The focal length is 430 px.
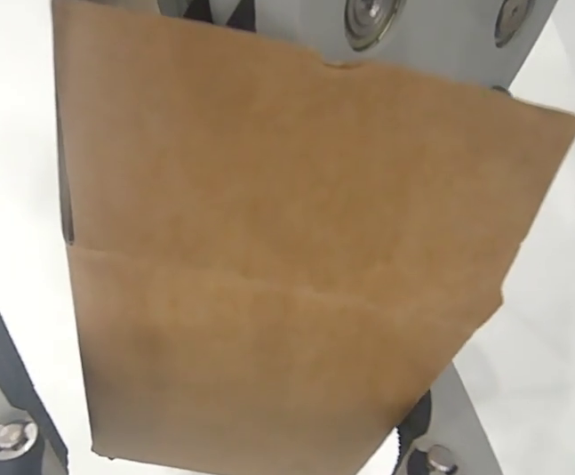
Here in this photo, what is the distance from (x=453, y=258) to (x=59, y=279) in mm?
272

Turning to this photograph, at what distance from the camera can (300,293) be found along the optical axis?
0.238 feet

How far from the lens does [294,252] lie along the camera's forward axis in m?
0.068

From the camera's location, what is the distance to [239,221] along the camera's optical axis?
6.4 cm

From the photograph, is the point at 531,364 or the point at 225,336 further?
the point at 531,364

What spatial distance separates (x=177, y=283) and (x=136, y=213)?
0.045 ft

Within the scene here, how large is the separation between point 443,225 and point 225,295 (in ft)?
0.114

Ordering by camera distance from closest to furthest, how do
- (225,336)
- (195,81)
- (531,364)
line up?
(195,81)
(225,336)
(531,364)

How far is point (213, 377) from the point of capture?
0.082 metres

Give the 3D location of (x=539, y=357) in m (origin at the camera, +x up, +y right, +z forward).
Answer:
(-0.075, 0.159, 0.277)

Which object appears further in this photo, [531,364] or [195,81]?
[531,364]

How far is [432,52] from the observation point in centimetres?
7.2

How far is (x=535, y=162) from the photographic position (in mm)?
63

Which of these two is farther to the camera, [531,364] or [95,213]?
[531,364]

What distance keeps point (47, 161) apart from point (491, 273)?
0.332 m

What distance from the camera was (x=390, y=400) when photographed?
91 mm

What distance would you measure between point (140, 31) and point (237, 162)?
0.019m

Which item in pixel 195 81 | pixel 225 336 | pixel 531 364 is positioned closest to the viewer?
pixel 195 81

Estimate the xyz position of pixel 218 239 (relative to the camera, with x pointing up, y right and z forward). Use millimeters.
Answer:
(0, -10, 65)

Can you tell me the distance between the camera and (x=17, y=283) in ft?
0.885

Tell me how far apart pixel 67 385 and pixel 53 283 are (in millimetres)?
73

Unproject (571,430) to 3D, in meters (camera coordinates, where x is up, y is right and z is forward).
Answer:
(-0.115, 0.173, 0.256)

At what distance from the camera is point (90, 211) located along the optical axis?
0.196 ft
